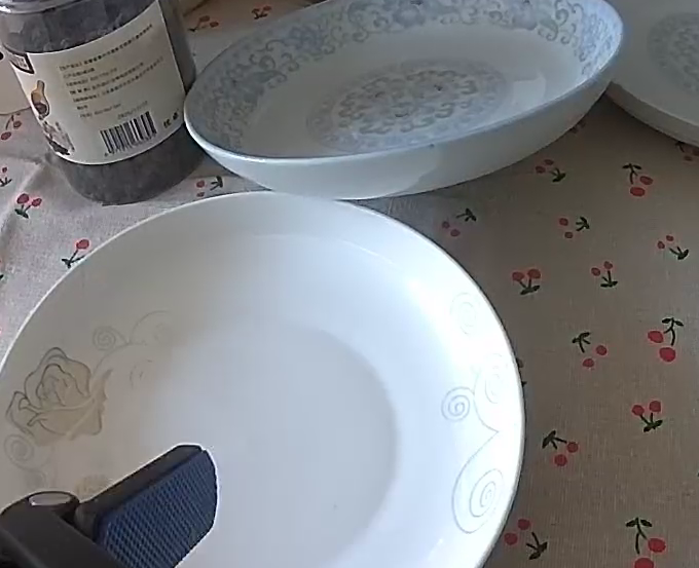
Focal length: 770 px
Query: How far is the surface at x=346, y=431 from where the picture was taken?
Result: 10.0 in or so.
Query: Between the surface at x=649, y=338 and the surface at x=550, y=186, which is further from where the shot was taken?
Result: The more distant is the surface at x=550, y=186.
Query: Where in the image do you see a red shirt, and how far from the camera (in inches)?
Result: I don't see the red shirt anywhere in the frame.
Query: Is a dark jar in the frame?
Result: yes
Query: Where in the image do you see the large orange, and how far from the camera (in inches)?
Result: I don't see a large orange.
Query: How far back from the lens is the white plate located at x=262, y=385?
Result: It's about 10.5 in away.
